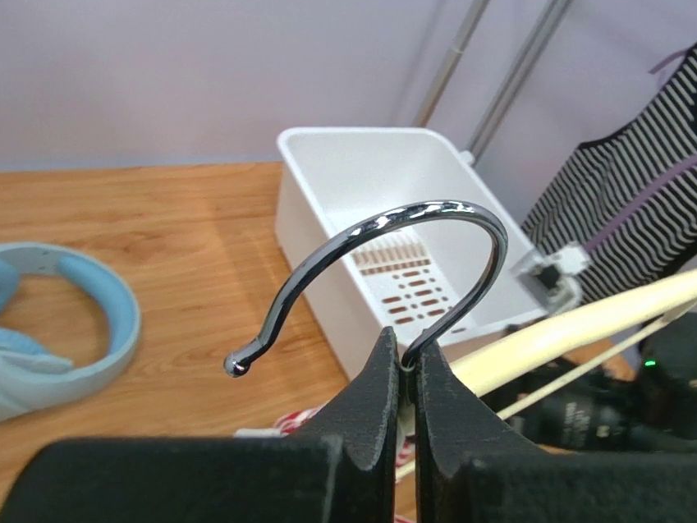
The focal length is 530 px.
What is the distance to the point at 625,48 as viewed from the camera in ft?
2.701

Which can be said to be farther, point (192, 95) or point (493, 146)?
point (493, 146)

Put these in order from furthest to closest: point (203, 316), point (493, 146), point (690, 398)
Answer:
point (493, 146), point (203, 316), point (690, 398)

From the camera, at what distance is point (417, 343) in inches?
5.19

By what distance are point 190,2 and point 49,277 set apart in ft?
1.197

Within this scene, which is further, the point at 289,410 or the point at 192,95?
the point at 192,95

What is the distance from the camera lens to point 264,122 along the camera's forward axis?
0.857 meters

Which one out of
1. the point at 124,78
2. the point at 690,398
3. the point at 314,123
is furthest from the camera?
the point at 314,123

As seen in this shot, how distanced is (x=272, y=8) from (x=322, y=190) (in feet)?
0.809

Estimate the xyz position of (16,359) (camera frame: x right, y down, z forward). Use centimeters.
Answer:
(-28.0, 8.4, 48.3)

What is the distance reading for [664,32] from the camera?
767 mm

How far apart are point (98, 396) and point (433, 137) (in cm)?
54.6

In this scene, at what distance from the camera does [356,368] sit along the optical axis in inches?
24.18

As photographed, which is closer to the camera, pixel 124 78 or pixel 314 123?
pixel 124 78

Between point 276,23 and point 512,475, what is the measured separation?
0.793 meters

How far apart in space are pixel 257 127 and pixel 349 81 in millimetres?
164

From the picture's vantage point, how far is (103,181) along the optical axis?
771 millimetres

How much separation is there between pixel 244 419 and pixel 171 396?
8.0cm

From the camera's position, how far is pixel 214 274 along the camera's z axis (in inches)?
28.32

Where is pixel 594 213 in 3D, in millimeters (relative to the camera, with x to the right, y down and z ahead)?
(320, -63, 661)

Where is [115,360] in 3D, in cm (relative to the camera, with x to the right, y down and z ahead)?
(-22.4, 9.7, 54.4)

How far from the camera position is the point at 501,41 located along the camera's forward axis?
0.939 m

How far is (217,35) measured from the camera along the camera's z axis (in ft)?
2.368
